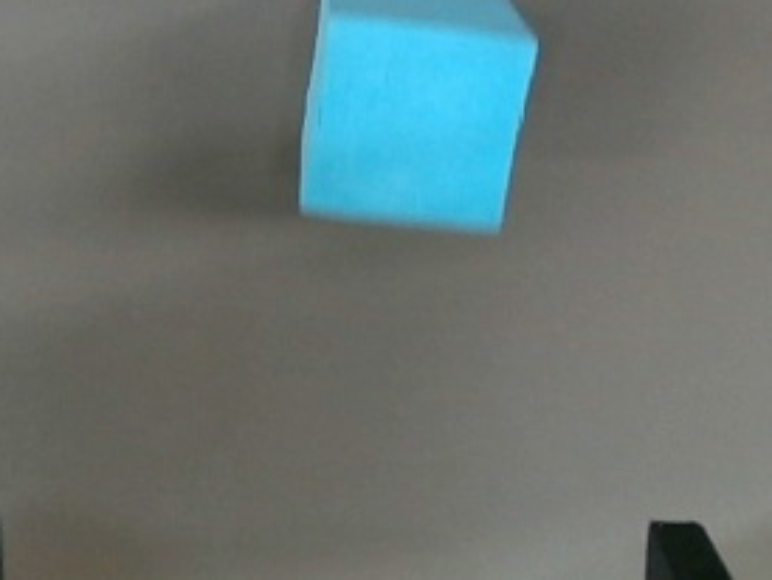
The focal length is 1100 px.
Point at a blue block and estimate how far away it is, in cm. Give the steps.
Location: (424, 66)
Edge pixels: (310, 93), (523, 116)
Span in pixels = sqrt((523 - 310)^2 + (116 - 93)^2) = 214 px
Physical span ≈ 6.2 cm
Depth = focal length * physical span / span in pixels = 1100 * 6.2 / 214 = 31.9 cm
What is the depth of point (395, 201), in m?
0.324
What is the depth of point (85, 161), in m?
0.373
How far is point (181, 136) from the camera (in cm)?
37.3
